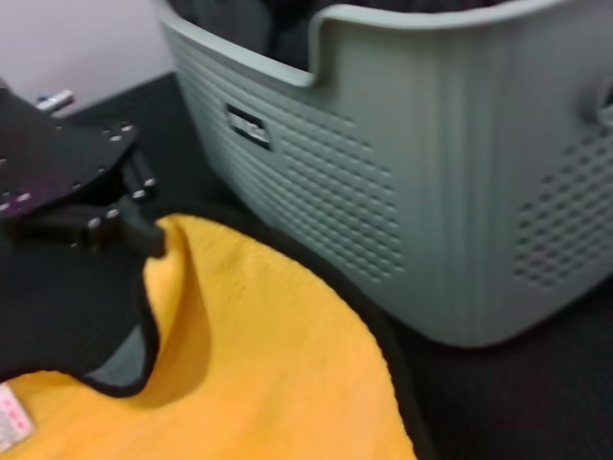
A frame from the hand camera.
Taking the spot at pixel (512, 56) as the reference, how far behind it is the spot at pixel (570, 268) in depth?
0.107 m
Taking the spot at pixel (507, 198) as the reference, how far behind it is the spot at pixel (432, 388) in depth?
0.060 m
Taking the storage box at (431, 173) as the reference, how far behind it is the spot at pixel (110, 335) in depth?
0.157 m
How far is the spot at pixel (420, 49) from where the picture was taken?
0.218 m
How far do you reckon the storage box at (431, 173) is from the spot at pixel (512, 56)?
0.064 m
